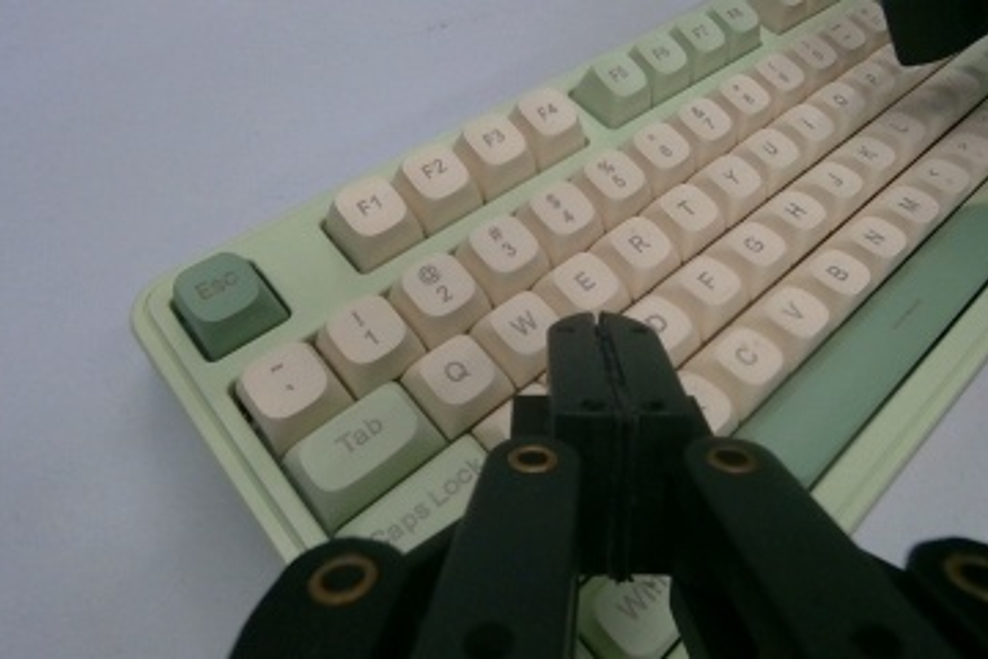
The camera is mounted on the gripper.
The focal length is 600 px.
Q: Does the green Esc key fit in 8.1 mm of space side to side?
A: no
